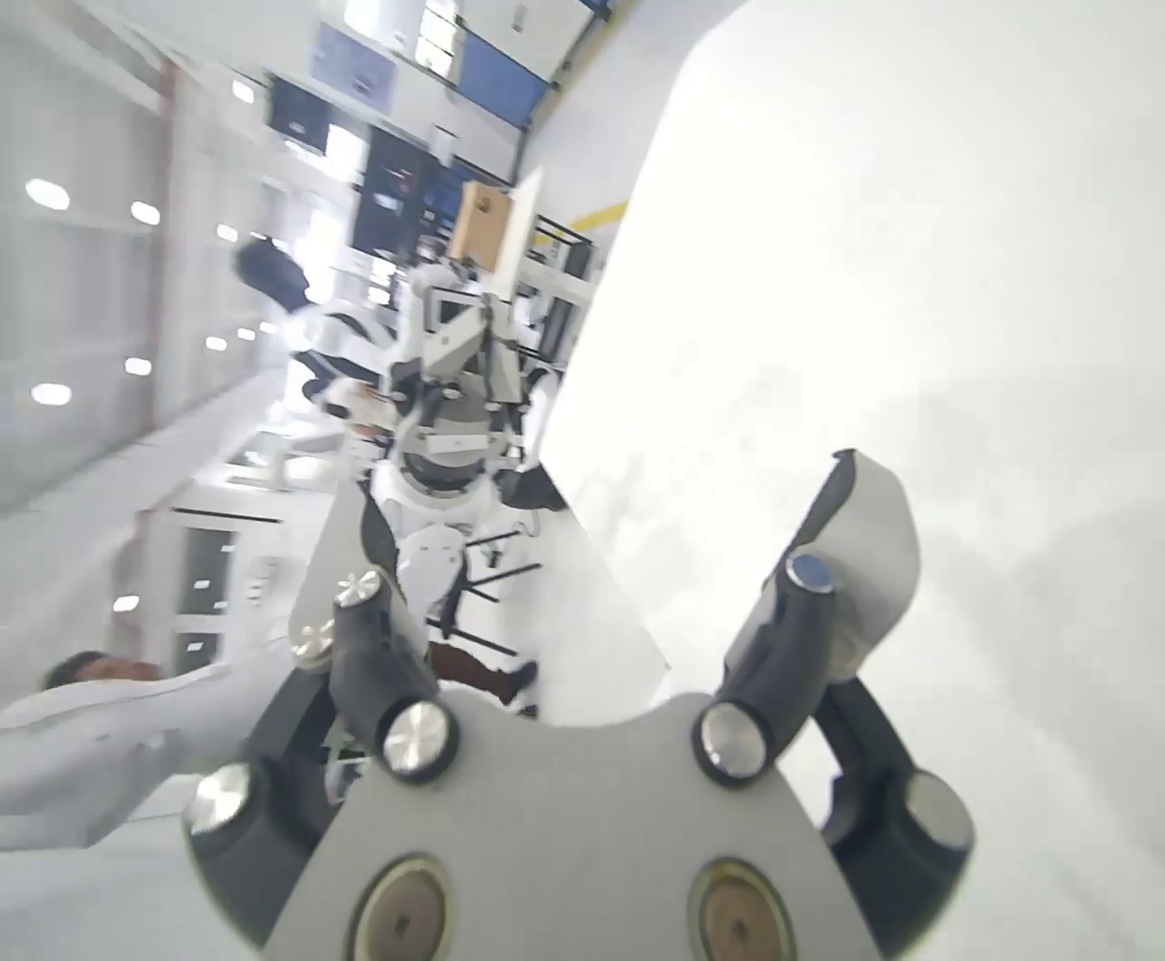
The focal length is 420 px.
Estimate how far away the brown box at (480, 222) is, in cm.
166.3
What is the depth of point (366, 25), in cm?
388.4
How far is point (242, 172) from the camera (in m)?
4.012
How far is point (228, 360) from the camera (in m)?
4.678
